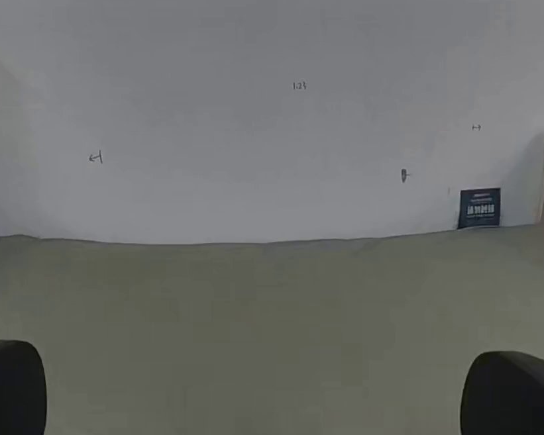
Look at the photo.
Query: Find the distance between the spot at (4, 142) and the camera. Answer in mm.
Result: 1045 millimetres
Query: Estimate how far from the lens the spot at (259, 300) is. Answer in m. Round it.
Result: 0.79 metres
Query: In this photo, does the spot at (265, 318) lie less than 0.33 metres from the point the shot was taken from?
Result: nope
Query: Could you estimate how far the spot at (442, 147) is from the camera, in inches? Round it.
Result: 44 inches
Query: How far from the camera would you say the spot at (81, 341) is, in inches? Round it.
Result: 24 inches
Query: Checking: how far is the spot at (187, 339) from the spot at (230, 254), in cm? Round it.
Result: 40 centimetres
